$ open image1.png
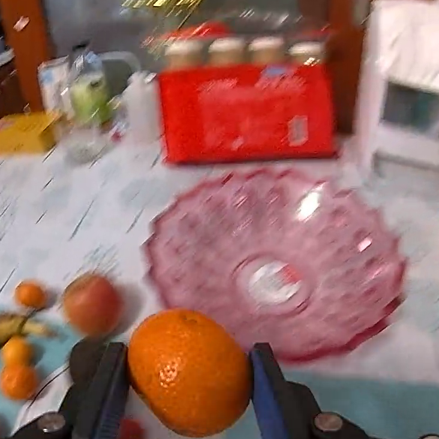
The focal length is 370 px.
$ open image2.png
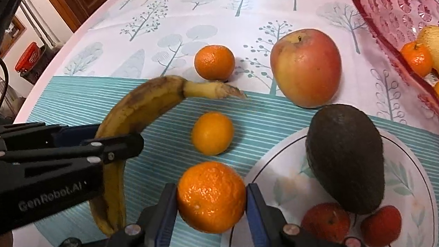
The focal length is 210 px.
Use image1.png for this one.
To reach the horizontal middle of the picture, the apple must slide right.
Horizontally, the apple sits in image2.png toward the right.
